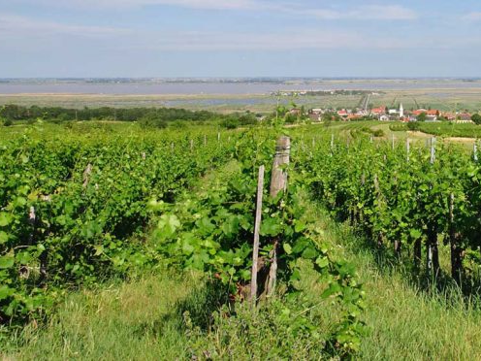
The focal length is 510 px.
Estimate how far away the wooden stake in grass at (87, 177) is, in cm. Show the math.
Endpoints: (89, 163), (83, 187)
Physical span ~ 36.2 cm
Span in pixels = sqrt((89 - 83)**2 + (187 - 163)**2) = 25 px
Depth = focal length * physical span / span in pixels = 510 * 36.2 / 25 = 738.5 cm
